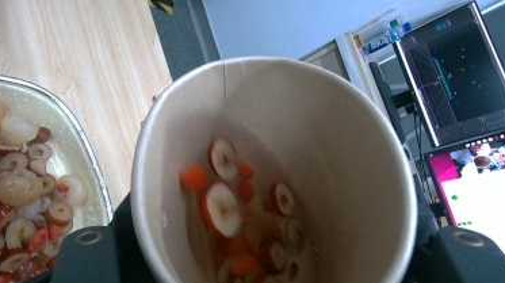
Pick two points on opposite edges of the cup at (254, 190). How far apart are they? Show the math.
Physical size ≈ 7.0 cm
Edge pixels: (132, 190), (413, 190)
Size in pixels = 413 − 132 = 281 px
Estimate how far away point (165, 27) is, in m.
1.513
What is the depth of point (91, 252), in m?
0.063
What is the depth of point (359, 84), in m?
1.281
